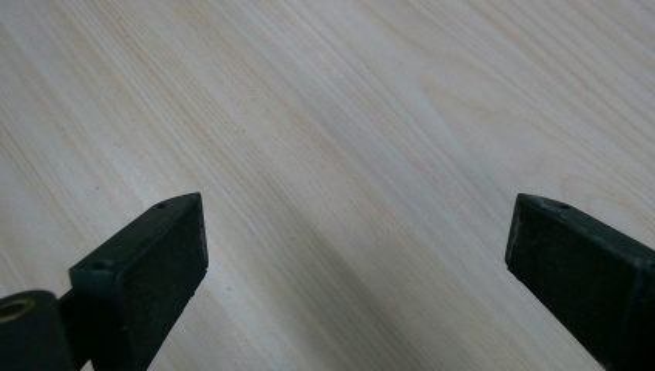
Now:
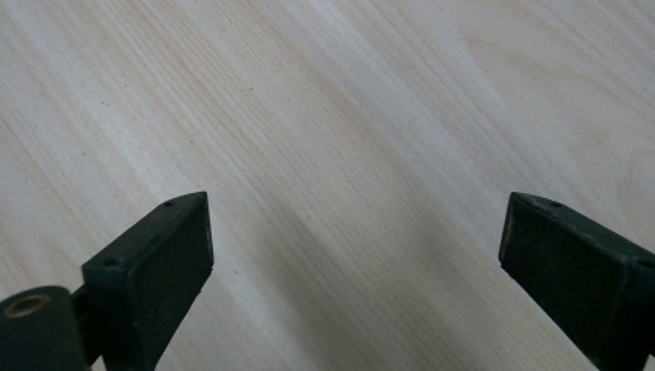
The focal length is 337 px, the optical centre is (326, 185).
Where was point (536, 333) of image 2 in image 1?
[494, 337]
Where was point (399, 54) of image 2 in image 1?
[367, 101]
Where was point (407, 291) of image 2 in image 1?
[379, 302]
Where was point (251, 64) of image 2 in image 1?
[243, 110]
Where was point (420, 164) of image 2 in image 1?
[388, 192]
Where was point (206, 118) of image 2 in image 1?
[204, 155]
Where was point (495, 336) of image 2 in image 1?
[458, 341]
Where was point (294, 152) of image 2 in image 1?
[280, 183]
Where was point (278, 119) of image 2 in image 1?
[267, 156]
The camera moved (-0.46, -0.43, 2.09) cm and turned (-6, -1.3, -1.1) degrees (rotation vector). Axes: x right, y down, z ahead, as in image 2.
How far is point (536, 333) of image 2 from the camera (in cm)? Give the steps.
Match in image 1: (494, 337)
Lens distortion: small
Without the rotation = (494, 337) rotated by (6, 1.3, 1.1) degrees = (494, 301)
Disparity in x = 494 − 536 = -42 px
Pixels from centre = 494 − 326 = 168 px
Depth = (focal length × move right − pixels from centre × move ahead) / disparity = (337 × (-0.46) − 168 × 2.09) / (-42) = (-155.02 − 351.12) / (-42) = -506.14 / (-42) = 12.1 cm
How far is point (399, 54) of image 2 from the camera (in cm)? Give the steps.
Match in image 1: (367, 101)
Lens distortion: small
Without the rotation = (367, 101) rotated by (6, 1.3, 1.1) degrees = (378, 63)
Disparity in x = 378 − 399 = -21 px
Pixels from centre = 378 − 326 = 52 px
Depth = (focal length × move right − pixels from centre × move ahead) / disparity = (337 × (-0.46) − 52 × 2.09) / (-21) = (-155.02 − 108.68) / (-21) = -263.7 / (-21) = 12.6 cm
